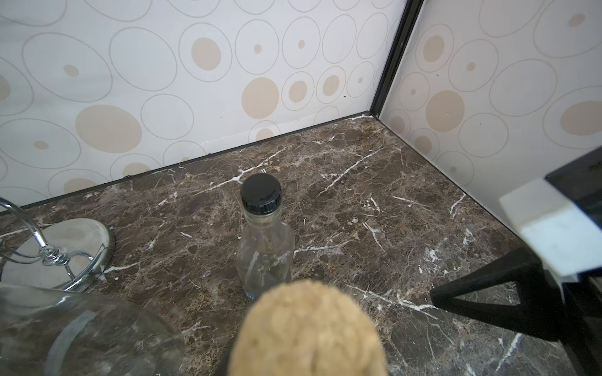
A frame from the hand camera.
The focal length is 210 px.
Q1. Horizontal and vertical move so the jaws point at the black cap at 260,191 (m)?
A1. left 0.026 metres, up 0.020 metres

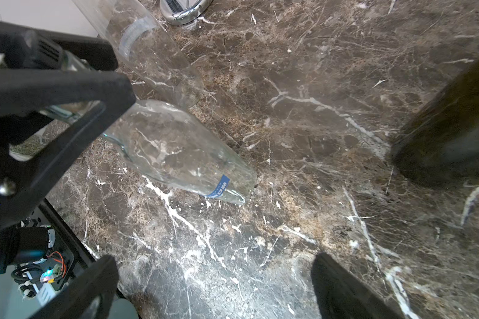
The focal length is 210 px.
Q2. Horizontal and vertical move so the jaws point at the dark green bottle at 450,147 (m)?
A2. right 0.180 metres, up 0.018 metres

